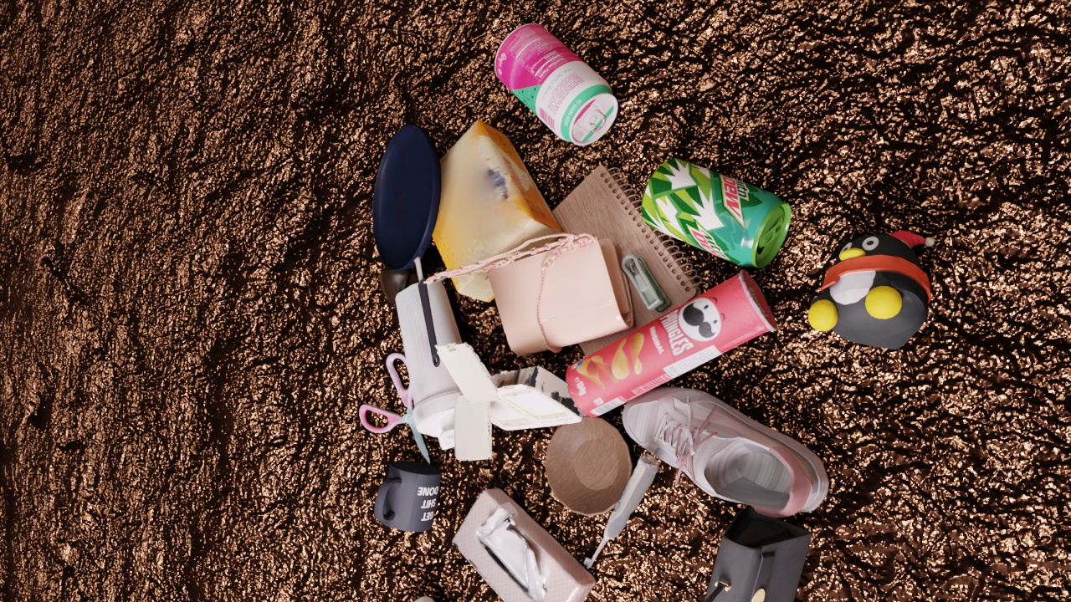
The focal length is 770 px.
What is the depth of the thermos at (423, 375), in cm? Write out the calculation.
Edge pixels: (417, 283), (442, 448)
Real size parallel to the image plane ≈ 22.5 cm
Apparent size = √((442 - 417)² + (448 - 283)²) = 167 px
Distance = focal length · real size / apparent size = 770 · 22.5 / 167 = 103.7 cm
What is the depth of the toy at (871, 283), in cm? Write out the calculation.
Edge pixels: (813, 299), (932, 299)
Real size parallel to the image plane ≈ 11.4 cm
Apparent size = 932 - 813 = 119 px
Distance = focal length · real size / apparent size = 770 · 11.4 / 119 = 73.8 cm
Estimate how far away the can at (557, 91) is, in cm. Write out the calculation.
Edge pixels: (505, 37), (606, 132)
Real size parallel to the image plane ≈ 17.5 cm
Apparent size = √((606 - 505)² + (132 - 37)²) = 139 px
Distance = focal length · real size / apparent size = 770 · 17.5 / 139 = 96.9 cm
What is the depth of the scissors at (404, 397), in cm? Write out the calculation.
Edge pixels: (399, 353), (427, 462)
Real size parallel to the image plane ≈ 16.2 cm
Apparent size = √((427 - 399)² + (462 - 353)²) = 113 px
Distance = focal length · real size / apparent size = 770 · 16.2 / 113 = 110.4 cm
